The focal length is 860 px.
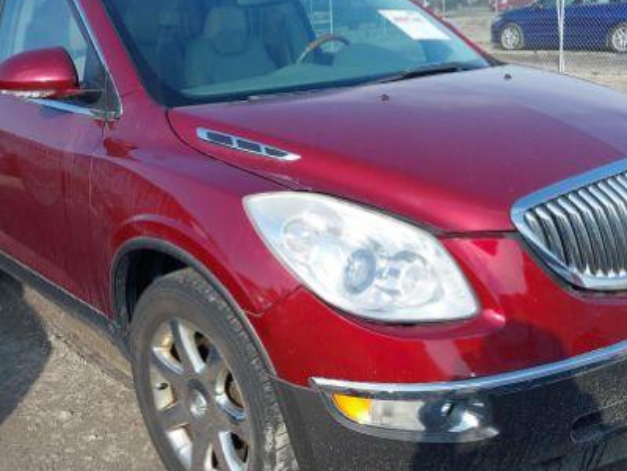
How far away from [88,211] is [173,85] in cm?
56

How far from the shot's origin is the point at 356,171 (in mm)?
2380

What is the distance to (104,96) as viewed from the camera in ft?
10.1

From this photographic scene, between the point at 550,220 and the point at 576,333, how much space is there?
312 millimetres

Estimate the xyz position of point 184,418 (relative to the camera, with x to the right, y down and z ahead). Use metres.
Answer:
(-0.44, 0.62, 2.90)

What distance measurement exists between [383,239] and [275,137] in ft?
1.72

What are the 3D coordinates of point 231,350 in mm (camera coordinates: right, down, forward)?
(-239, 335, 2493)

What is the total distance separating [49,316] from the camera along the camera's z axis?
4.80 metres

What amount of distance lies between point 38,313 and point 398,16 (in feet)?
8.50

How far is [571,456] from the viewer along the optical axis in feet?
8.03

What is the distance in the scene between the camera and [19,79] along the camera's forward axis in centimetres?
301

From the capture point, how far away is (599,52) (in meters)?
17.9

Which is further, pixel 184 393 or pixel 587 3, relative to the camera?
pixel 587 3

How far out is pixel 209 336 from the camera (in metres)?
2.58

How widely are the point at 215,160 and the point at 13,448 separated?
162 centimetres

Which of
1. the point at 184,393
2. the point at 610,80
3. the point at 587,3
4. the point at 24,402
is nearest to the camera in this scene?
the point at 184,393

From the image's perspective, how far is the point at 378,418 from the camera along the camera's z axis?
227cm

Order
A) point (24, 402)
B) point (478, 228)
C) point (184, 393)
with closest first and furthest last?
point (478, 228) → point (184, 393) → point (24, 402)

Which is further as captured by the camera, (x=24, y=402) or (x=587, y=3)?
(x=587, y=3)

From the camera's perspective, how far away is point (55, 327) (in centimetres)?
465

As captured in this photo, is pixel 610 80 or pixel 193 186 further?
pixel 610 80

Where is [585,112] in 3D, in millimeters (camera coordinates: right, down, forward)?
(911, -412, 2874)

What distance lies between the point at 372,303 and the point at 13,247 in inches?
88.8
